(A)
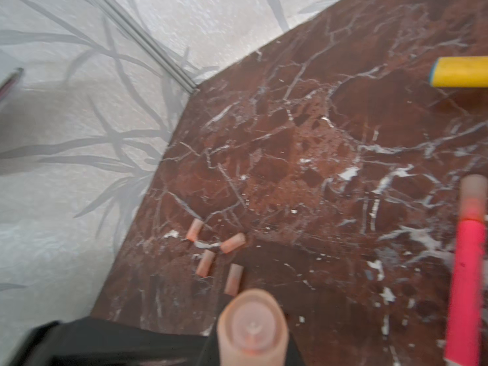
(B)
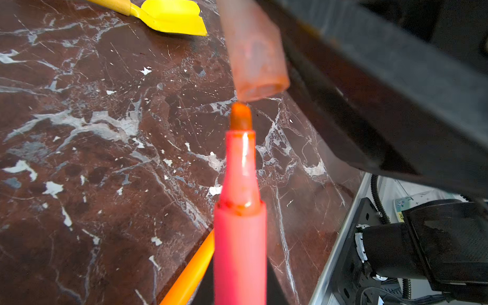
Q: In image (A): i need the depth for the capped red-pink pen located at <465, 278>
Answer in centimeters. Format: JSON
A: {"value_cm": 15.4}
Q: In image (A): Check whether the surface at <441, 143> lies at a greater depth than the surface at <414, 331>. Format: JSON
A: {"value": true}
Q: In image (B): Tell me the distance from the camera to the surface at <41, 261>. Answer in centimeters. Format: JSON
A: {"value_cm": 11.1}
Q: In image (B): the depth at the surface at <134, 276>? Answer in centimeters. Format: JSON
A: {"value_cm": 13.2}
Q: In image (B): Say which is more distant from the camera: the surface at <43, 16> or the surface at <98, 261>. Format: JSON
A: {"value": "surface at <43, 16>"}
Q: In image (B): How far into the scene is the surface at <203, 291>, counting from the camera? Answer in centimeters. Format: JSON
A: {"value_cm": 6.4}
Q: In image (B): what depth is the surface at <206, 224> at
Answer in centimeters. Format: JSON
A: {"value_cm": 17.5}
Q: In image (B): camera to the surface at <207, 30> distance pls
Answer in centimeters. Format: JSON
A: {"value_cm": 31.2}
